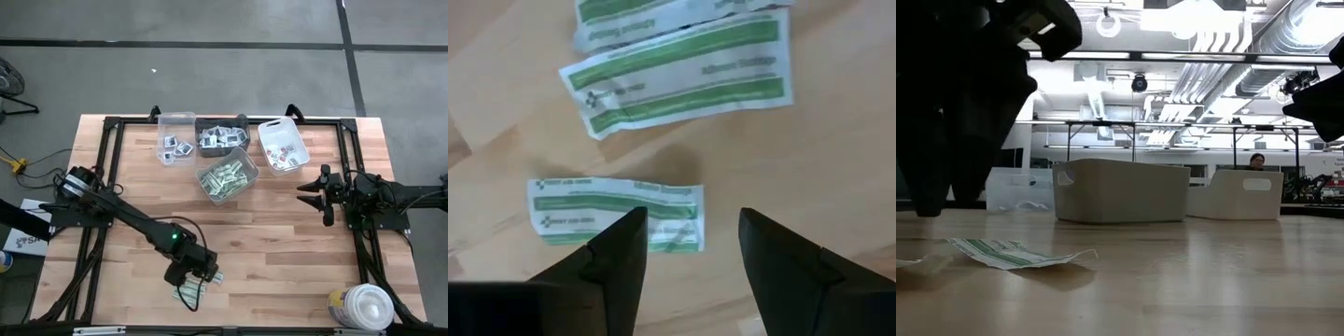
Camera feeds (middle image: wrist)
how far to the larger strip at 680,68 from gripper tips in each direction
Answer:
left 0.3 in, up 2.1 in, forward 1.2 in
